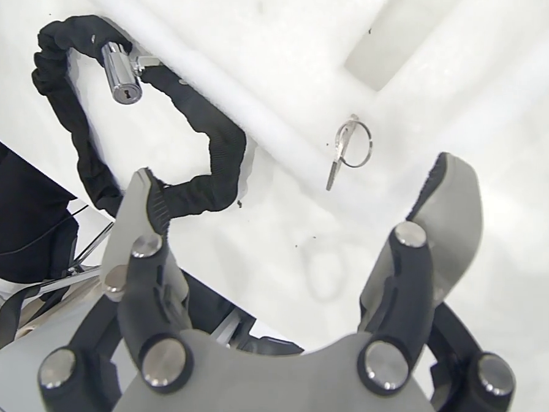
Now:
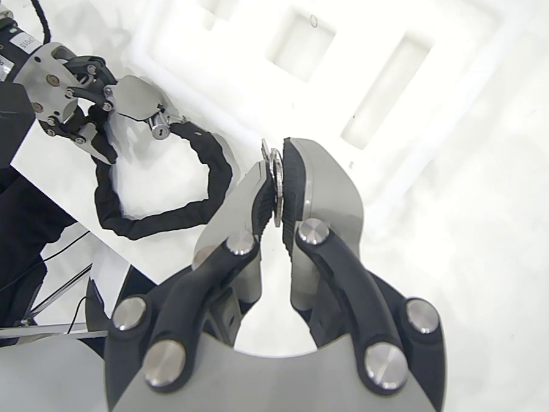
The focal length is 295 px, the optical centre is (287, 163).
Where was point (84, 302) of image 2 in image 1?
hidden
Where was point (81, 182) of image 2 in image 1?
[64, 152]
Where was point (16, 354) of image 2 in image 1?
[46, 338]
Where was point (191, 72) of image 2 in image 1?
out of view
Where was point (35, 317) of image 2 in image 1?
[82, 263]
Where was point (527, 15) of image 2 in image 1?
out of view
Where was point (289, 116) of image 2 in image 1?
[332, 46]
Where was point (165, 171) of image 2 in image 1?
[155, 137]
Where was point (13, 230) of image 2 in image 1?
[29, 194]
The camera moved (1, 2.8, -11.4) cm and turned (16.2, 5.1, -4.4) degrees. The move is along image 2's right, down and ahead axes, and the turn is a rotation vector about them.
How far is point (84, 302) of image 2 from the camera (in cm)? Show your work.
In image 1: hidden, so can't triangulate
Depth by eye ≈ 80.0 cm
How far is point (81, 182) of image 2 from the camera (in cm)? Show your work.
In image 1: (64, 152)
Lens distortion: small
With the camera's turn undone = (64, 152) rotated by (-16.2, -5.1, 4.4) degrees = (12, 219)
Shift in x = 12 − 81 = -69 px
Pixels from centre = 12 − 287 = -275 px
Depth = (focal length × move right − pixels from centre × move ahead) / shift = (295 × 1 − (-275) × (-11.4)) / (-69) = (295 − 3135) / (-69) = -2840 / (-69) = 41.2 cm
